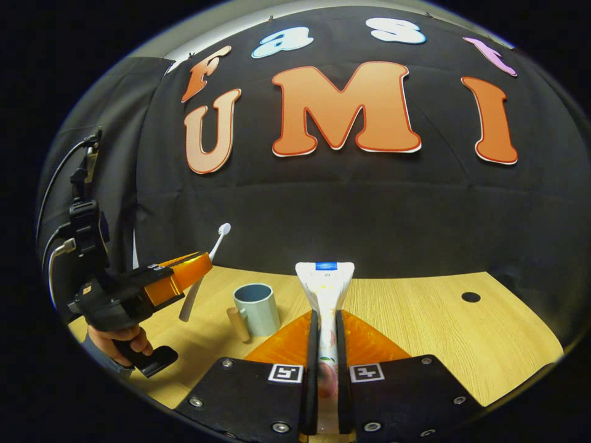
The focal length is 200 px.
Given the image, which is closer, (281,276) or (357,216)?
(357,216)

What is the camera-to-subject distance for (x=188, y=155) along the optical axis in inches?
25.18

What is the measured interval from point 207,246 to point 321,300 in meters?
0.69

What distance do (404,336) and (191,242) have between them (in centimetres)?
80.3

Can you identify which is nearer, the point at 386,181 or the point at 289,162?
the point at 386,181

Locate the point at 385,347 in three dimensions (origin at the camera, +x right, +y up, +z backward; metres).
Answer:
(0.041, -0.072, -0.071)

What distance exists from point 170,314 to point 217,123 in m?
0.66

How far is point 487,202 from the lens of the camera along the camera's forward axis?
333 millimetres

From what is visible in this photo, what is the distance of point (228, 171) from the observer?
0.58 m

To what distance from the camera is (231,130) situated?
54.2cm

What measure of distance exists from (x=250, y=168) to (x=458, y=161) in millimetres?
564

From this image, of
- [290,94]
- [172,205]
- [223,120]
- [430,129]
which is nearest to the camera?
[430,129]

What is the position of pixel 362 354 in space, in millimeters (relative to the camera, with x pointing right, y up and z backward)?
(28, -71, -69)

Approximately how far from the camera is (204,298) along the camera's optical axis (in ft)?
1.52

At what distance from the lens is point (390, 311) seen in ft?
1.19

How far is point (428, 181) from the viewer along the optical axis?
1.278 ft

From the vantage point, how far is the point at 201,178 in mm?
633
